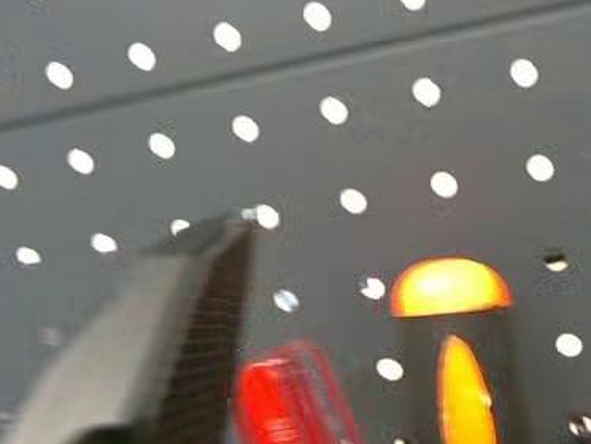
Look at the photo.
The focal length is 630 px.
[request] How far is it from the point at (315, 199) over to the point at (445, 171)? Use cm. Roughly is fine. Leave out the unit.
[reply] 4
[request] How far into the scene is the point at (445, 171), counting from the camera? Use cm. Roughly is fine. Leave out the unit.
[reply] 17
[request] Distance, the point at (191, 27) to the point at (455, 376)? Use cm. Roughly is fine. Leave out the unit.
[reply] 11
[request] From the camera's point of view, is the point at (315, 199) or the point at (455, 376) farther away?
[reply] point at (315, 199)
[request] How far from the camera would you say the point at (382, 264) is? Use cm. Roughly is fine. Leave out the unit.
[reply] 18
